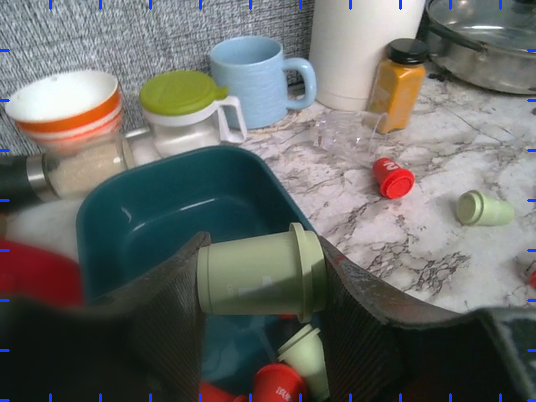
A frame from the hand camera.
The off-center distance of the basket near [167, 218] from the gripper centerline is 9.4 cm to the left.
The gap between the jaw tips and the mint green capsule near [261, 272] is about 3.9 cm.
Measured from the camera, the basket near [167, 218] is 33.0 cm away.
